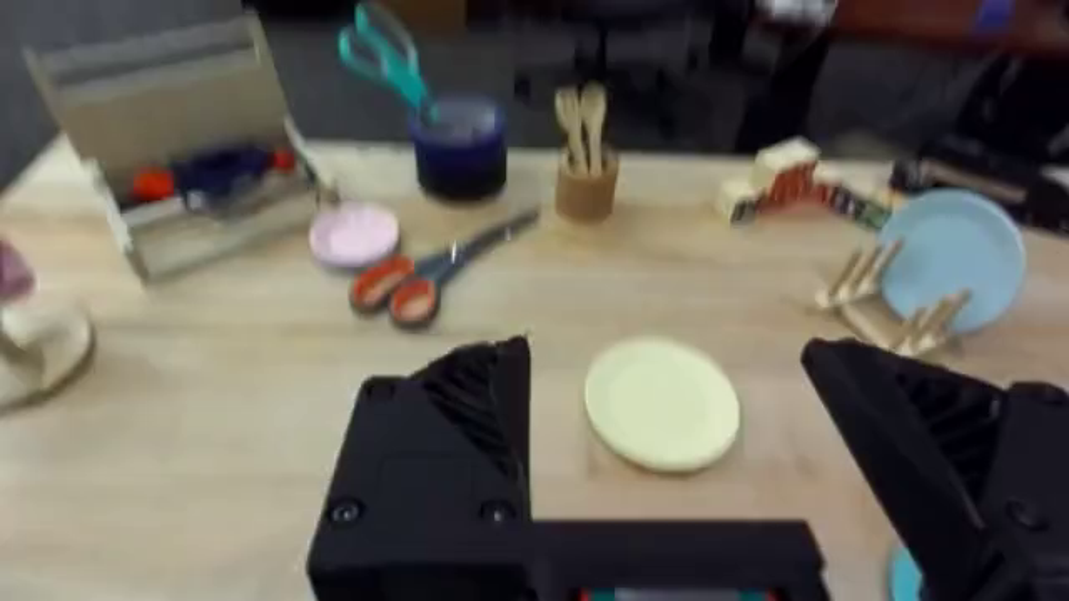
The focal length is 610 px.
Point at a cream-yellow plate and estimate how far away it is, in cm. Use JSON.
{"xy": [662, 401], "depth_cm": 45.7}
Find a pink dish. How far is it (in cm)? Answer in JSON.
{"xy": [354, 234], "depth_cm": 57.2}
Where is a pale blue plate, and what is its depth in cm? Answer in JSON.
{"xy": [962, 249], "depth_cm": 47.6}
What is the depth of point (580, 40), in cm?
290.9
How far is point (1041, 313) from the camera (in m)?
0.545
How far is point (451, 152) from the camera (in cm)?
57.7
